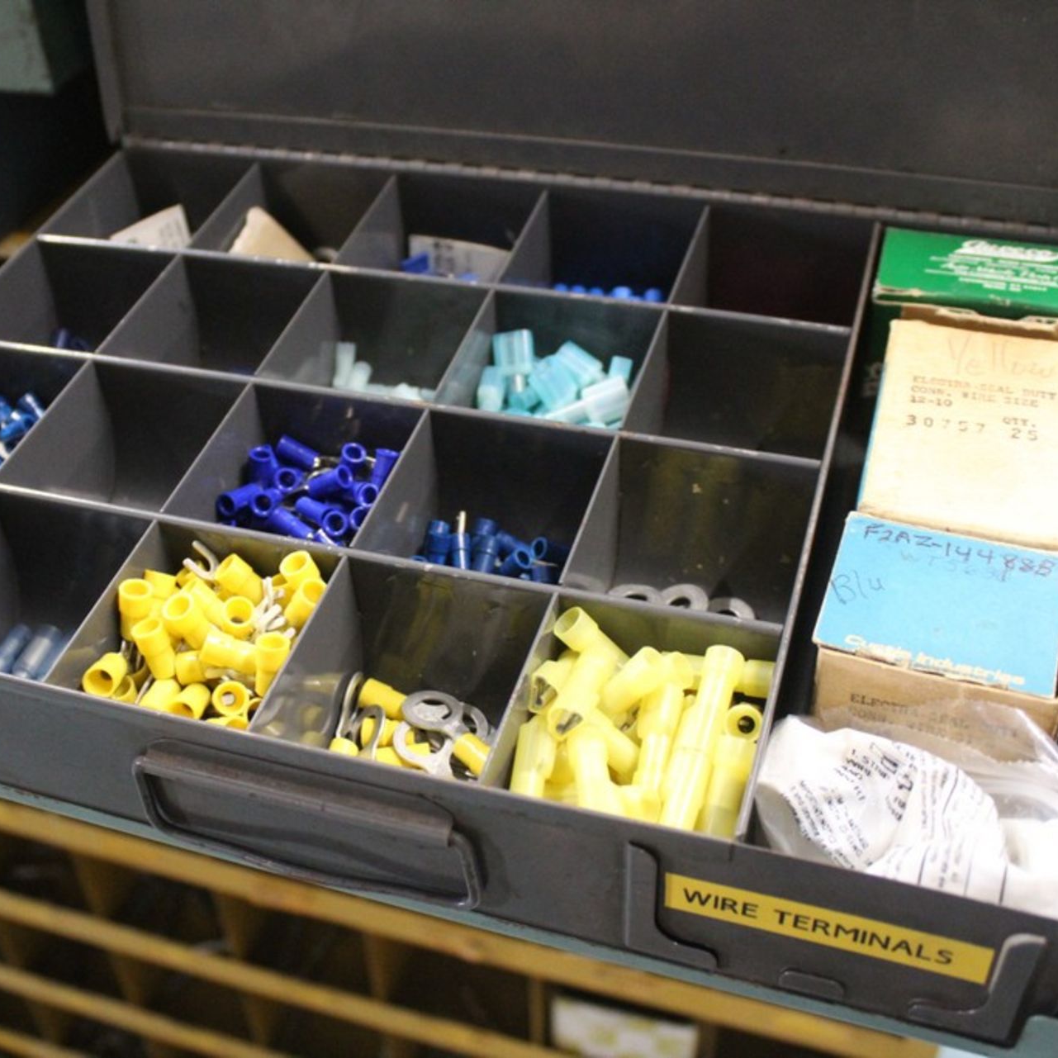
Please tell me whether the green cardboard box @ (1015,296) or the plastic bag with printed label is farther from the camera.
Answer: The green cardboard box.
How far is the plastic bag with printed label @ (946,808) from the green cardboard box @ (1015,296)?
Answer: 17.0 cm.
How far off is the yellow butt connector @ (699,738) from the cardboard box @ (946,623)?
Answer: 6.4 cm.
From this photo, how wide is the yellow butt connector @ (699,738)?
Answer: 0.9 cm.
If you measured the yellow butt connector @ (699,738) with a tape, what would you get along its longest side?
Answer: 4.4 cm.
